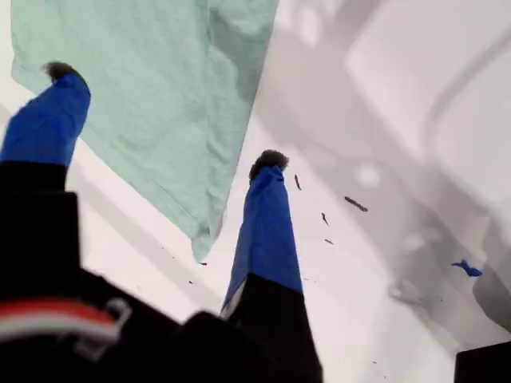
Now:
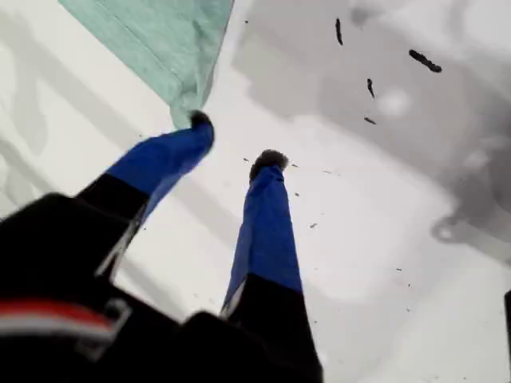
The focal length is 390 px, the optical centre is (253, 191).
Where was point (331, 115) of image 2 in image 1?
[303, 237]
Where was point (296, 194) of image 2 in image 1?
hidden
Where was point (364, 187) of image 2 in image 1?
[334, 291]
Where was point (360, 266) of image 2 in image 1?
[343, 359]
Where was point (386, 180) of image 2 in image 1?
[349, 285]
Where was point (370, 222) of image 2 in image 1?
[344, 319]
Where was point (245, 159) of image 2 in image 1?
hidden
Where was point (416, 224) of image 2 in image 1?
[377, 320]
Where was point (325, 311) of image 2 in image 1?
out of view
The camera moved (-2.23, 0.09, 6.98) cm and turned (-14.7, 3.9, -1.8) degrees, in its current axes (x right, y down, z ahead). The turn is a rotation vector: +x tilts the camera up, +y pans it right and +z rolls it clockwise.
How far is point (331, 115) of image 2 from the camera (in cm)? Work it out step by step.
Same point in image 1: (303, 237)
Lens distortion: small
With the camera's turn undone = (303, 237) rotated by (14.7, -3.9, 1.8) degrees = (276, 138)
Parallax in x = 276 - 331 = -55 px
Pixels from centre = 276 - 253 = 23 px
Depth = (focal length · move right - pixels from centre · move ahead) / parallax = (390 · (-2.23) - 23 · 6.98) / (-55) = (-869.7 - 160.54) / (-55) = -1030.24 / (-55) = 18.7 cm
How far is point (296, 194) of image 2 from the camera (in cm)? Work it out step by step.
Same point in image 1: hidden, so can't triangulate
Estimated depth ≈ 22.6 cm
